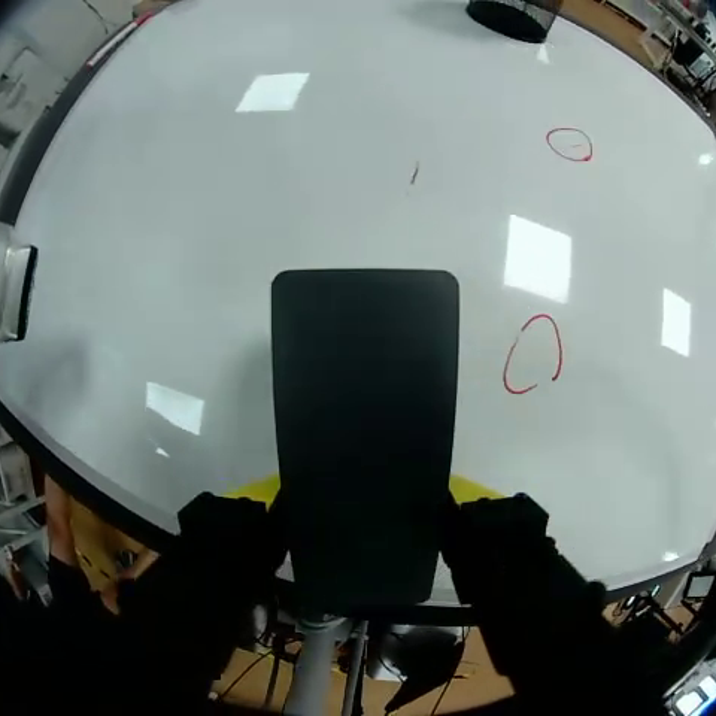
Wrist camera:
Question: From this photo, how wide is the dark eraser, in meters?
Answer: 0.049 metres.

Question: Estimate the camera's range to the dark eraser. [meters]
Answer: 0.082 metres.

